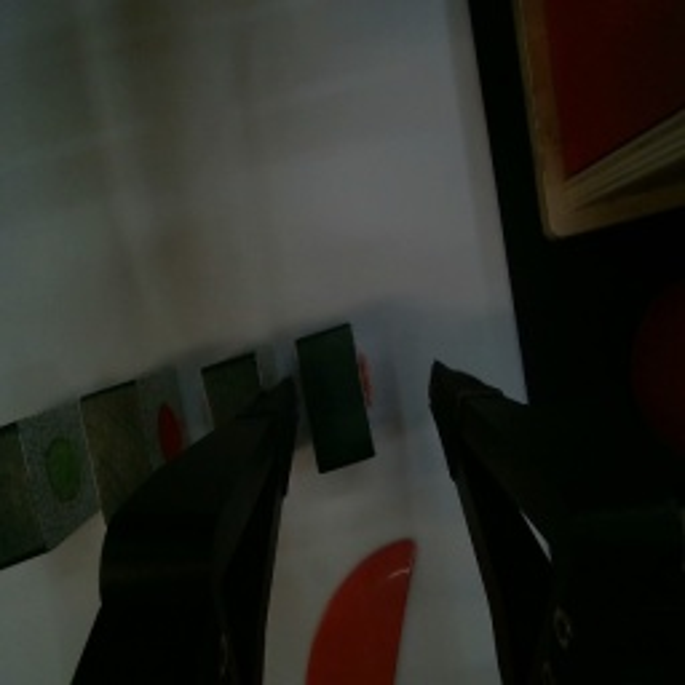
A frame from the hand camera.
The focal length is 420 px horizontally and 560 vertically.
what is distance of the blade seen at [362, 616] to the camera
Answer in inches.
7.2 inches.
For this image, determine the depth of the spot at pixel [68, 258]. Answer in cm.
17.6 centimetres.
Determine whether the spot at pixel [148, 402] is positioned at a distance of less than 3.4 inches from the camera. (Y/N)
N.
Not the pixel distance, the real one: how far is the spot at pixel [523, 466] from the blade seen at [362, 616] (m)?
0.124 metres.
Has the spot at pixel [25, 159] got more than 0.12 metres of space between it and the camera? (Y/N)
Y.
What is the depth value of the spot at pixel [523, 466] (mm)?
85 millimetres.
